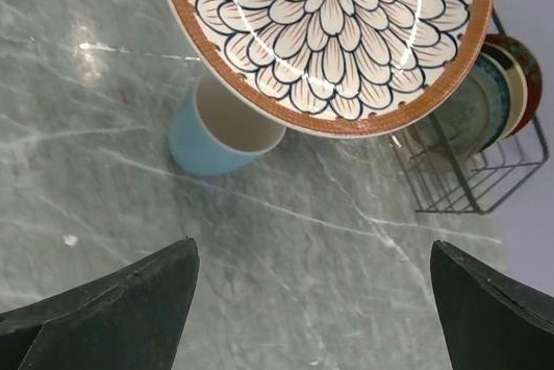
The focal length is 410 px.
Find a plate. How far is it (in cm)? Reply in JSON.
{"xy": [343, 45], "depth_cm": 26.3}
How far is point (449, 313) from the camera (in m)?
0.128
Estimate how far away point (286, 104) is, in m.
0.235
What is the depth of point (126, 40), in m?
0.389
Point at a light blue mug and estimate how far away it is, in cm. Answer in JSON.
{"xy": [218, 134], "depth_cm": 31.0}
